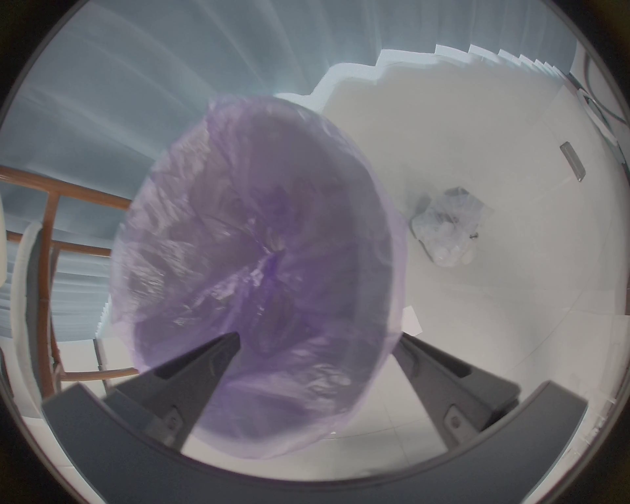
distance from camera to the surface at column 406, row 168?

About 27.1 centimetres from the camera.

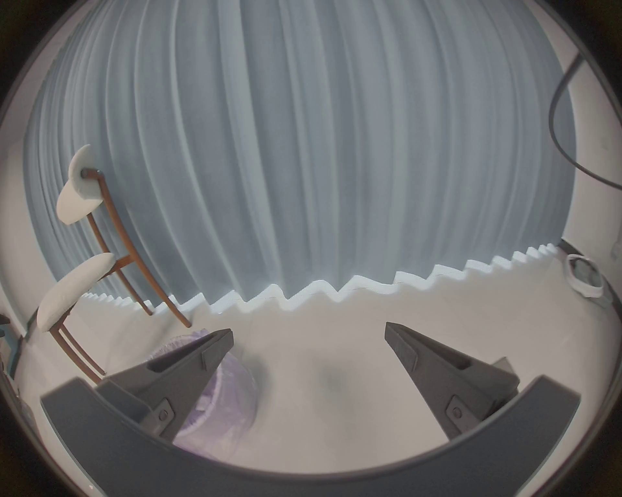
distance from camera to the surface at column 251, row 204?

About 55.4 centimetres from the camera.

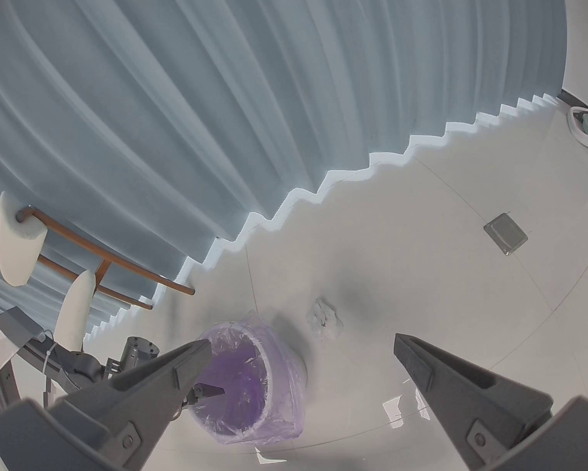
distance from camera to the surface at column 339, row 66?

About 44.3 centimetres from the camera.

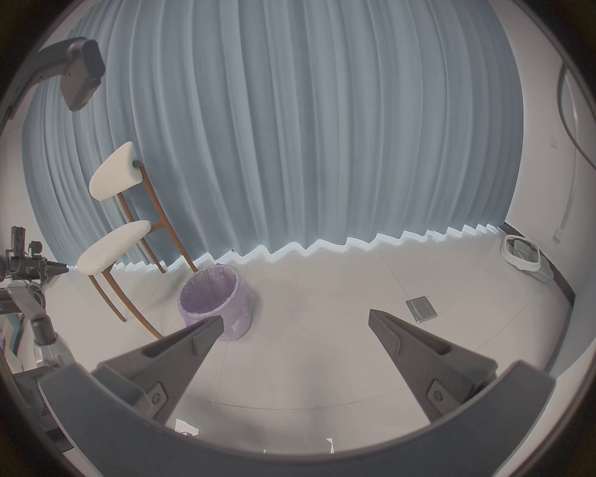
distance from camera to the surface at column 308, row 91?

About 54.2 centimetres from the camera.

